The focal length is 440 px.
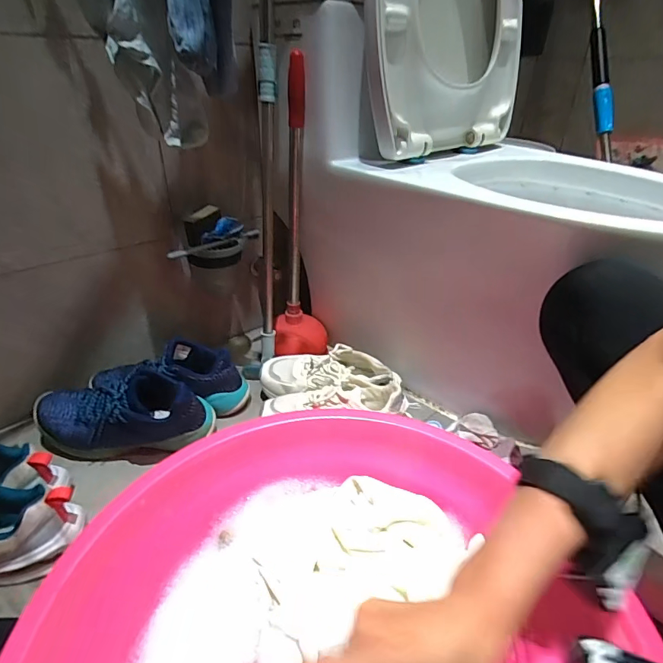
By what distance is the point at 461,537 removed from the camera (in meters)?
0.50

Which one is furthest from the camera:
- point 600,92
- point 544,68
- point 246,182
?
point 544,68

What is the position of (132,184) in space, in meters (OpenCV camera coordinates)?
(-0.333, -0.246, 0.729)

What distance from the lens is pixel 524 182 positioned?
0.81m

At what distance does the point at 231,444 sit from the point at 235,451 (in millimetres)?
11

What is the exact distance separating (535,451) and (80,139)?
0.87m

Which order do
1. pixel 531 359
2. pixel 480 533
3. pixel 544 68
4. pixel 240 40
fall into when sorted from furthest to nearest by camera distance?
pixel 544 68 → pixel 240 40 → pixel 531 359 → pixel 480 533

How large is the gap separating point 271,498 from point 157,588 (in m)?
0.15

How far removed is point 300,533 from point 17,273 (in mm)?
568

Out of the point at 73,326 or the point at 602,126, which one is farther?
the point at 602,126

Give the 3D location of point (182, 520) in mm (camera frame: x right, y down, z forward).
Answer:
(-166, 211, 486)

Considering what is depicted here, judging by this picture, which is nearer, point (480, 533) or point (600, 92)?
point (480, 533)

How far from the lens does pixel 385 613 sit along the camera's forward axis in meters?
0.28

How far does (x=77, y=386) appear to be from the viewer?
0.79 metres

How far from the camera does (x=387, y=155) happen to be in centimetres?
69.4

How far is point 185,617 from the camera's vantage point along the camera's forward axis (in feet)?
1.46

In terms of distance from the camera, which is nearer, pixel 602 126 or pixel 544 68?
pixel 602 126

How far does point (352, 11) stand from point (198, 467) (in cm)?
66.8

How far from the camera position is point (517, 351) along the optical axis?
68.1 centimetres

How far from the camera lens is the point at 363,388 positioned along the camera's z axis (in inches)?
29.20

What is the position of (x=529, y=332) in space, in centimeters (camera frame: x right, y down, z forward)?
(29.6, 0.2, 65.0)

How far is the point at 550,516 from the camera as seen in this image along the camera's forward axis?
0.29m

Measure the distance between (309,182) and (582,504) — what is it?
0.63 meters
